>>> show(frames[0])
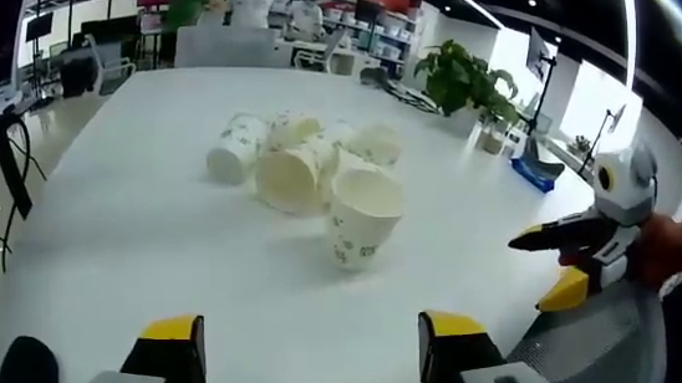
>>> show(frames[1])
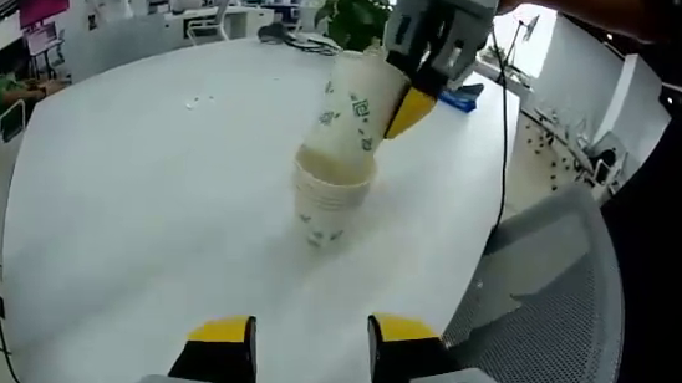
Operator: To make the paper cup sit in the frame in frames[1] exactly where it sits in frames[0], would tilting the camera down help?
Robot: no
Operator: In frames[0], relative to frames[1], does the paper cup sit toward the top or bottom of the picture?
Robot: bottom
